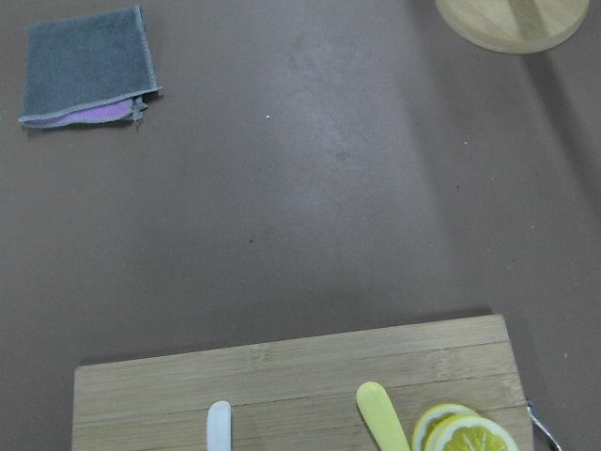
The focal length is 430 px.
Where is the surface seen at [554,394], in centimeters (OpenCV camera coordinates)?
(18.7, 12.6, 31.9)

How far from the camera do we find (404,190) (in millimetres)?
377

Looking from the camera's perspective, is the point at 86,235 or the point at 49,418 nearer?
the point at 49,418

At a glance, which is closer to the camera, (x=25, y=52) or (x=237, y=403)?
(x=237, y=403)

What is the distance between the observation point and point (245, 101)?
1.364 ft

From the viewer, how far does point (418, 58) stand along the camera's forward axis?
41.9cm

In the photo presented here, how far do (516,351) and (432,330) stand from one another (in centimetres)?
7.0

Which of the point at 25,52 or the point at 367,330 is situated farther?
the point at 25,52

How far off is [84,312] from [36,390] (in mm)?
69

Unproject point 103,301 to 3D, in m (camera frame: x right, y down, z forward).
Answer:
(-0.166, 0.065, 0.364)

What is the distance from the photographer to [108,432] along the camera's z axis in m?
0.316

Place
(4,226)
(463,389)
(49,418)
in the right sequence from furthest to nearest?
(4,226) → (49,418) → (463,389)

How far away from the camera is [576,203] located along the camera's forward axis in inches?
14.32

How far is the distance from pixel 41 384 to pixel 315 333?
22.3 centimetres

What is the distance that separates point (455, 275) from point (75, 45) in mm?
424

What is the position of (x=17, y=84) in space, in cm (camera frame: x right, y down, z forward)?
(-28.9, -14.2, 43.9)

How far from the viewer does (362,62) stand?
421 mm

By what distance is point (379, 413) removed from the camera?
0.301m

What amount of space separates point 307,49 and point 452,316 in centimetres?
28.4

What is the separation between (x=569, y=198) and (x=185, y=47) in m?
0.385

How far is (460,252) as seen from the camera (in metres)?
0.357

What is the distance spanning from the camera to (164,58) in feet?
1.435

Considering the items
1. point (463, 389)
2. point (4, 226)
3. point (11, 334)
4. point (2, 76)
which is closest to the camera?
point (463, 389)
